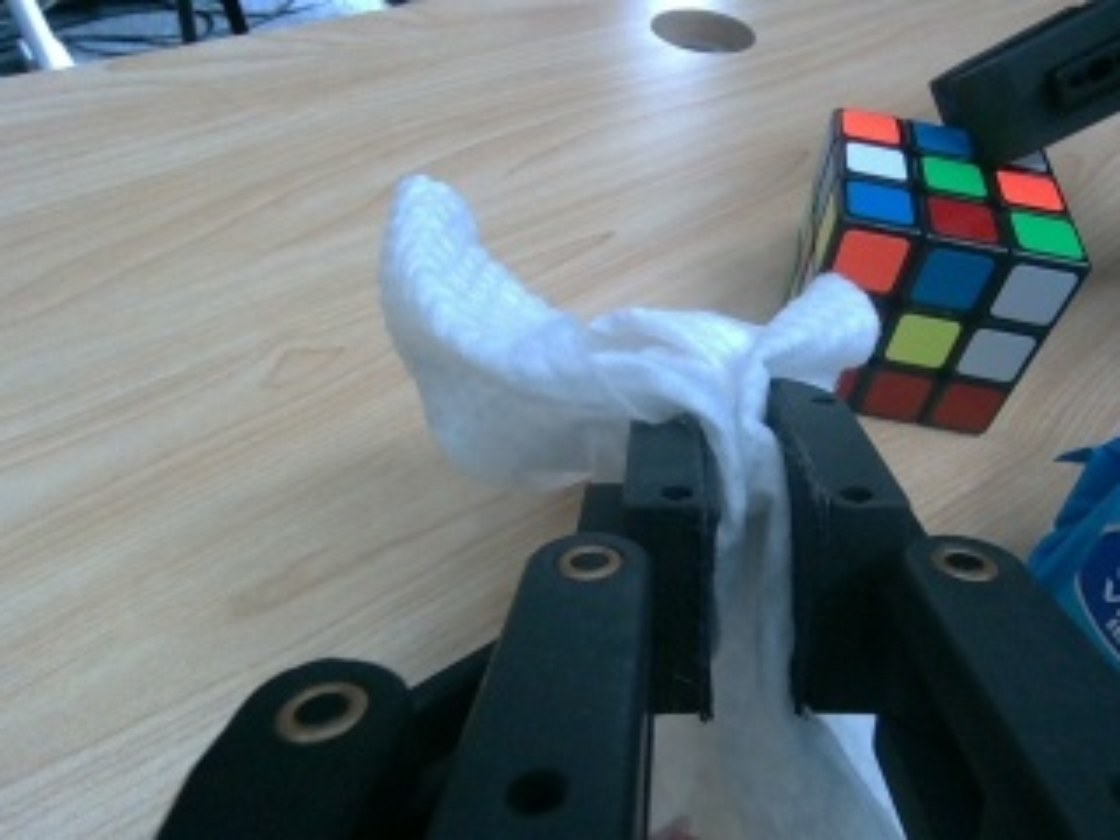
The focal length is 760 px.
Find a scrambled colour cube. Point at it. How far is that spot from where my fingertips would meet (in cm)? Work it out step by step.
Where the fingertips would meet: at (726, 471), depth ≈ 11.4 cm
Scrambled colour cube: at (943, 264), depth ≈ 16.6 cm
Ahead = object depth - fingertip depth = 16.6 - 11.4 = 5.2 cm
Right of the fingertips ≈ 5.2 cm
Down from the fingertips ≈ -4.2 cm
Total distance = √(ahead² + right² + down²) = √(5.2² + 5.2² + (-4.2)²) = 8.5 cm
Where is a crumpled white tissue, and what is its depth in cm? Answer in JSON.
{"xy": [516, 351], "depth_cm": 11.2}
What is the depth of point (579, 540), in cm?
7.6
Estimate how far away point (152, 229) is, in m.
0.224
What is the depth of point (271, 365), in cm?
19.3
